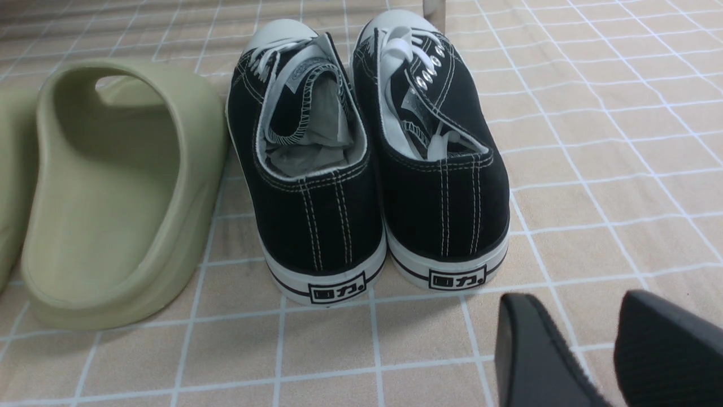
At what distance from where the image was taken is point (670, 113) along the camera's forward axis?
38.8cm

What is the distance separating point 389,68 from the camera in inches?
12.14

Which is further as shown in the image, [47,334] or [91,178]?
[91,178]

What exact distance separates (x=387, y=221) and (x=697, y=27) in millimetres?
408

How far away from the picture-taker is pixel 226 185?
1.173 ft

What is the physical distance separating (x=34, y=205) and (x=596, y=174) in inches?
13.56

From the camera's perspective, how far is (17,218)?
31.1 centimetres

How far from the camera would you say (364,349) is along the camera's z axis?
256 millimetres

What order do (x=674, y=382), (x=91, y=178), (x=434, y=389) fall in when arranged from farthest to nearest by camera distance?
(x=91, y=178), (x=434, y=389), (x=674, y=382)

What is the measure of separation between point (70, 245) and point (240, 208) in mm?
99

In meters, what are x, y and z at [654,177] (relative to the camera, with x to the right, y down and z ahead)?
(0.184, -0.023, 0.336)

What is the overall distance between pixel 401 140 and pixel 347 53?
259mm

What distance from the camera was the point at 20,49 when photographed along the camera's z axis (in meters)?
0.552

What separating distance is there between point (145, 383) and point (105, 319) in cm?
4.0

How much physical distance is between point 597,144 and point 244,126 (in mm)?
244

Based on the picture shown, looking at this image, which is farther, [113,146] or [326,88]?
[113,146]

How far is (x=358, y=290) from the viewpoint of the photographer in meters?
0.276

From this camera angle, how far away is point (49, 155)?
31.3 cm

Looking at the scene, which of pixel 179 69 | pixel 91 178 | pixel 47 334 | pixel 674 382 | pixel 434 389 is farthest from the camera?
pixel 179 69

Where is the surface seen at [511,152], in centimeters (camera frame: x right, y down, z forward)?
(9.9, -4.3, 36.5)

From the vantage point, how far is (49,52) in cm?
54.0

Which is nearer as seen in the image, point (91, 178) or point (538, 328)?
point (538, 328)

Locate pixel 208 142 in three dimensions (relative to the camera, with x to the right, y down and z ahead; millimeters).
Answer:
(-110, -47, 344)
